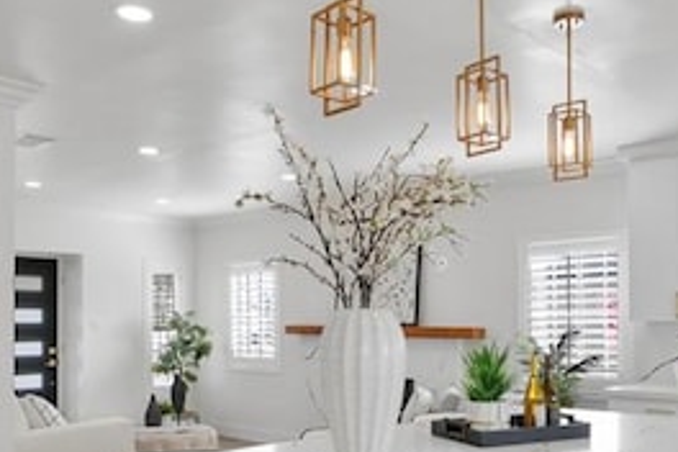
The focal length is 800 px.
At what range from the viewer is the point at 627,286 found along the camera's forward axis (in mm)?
5286

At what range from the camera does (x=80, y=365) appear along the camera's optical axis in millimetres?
8067

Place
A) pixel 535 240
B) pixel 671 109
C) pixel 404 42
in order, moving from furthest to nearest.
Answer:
pixel 535 240 → pixel 671 109 → pixel 404 42

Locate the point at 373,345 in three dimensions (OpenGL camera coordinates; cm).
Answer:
(9, -30, -200)

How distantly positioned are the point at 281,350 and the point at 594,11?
5858mm

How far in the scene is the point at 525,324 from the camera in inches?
244

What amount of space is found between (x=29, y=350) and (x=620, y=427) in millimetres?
6763

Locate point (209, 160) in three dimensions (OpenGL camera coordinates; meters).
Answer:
(-0.90, 0.44, -5.79)

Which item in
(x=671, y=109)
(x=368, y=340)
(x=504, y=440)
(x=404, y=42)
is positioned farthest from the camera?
(x=671, y=109)

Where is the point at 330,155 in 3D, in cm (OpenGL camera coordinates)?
(-5, 46, -548)

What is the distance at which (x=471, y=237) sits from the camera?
21.9 feet

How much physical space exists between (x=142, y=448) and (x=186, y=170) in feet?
7.10

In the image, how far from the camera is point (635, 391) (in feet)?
15.8

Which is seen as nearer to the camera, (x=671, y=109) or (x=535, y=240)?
(x=671, y=109)

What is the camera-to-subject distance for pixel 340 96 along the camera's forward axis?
2.00 metres

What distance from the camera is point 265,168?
237 inches

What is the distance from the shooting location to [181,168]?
6.09 meters

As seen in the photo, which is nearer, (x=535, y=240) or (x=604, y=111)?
(x=604, y=111)

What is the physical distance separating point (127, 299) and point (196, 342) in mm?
854

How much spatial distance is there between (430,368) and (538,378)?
4.30m

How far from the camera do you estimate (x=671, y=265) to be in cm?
491

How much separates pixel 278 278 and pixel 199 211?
1078 mm

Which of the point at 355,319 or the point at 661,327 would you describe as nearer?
the point at 355,319
